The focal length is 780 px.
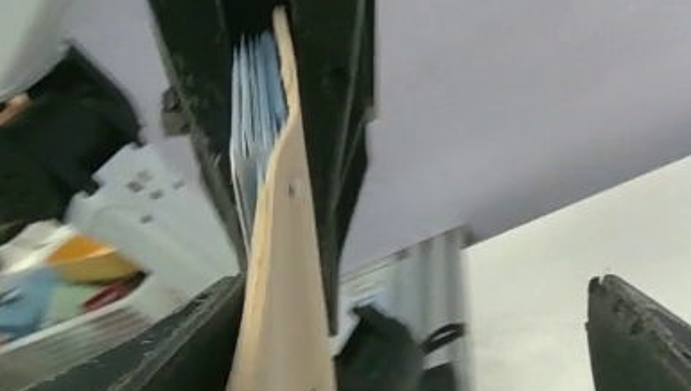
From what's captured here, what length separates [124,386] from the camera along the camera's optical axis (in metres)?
0.094

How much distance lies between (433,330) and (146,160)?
344 millimetres

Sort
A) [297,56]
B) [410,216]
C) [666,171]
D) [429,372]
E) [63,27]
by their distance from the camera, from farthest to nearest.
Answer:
[410,216] → [666,171] → [429,372] → [63,27] → [297,56]

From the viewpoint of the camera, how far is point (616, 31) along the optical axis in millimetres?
724

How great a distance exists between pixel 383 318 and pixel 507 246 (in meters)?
0.271

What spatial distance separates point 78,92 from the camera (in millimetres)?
502

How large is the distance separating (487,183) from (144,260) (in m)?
0.428

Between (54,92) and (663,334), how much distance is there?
454 millimetres

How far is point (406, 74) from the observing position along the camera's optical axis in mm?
774

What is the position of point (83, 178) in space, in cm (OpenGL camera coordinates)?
(-15.8, 1.0, -49.2)

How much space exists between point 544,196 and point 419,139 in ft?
0.504

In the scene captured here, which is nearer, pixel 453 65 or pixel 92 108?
pixel 92 108

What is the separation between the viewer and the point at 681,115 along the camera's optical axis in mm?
761

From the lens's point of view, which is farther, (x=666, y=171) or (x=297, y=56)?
(x=666, y=171)

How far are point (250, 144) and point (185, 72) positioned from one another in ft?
0.096

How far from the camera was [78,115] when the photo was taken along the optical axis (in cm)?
49.9

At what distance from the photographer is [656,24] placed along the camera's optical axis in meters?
0.716

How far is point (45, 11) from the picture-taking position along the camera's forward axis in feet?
1.341

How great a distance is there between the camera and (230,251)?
516 millimetres

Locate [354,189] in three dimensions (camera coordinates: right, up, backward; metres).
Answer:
(0.004, 0.002, -0.287)

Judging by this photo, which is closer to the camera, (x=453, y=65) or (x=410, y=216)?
(x=453, y=65)

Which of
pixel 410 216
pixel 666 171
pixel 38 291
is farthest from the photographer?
pixel 38 291

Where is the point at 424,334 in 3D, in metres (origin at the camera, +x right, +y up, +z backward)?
(0.077, -0.133, -0.740)
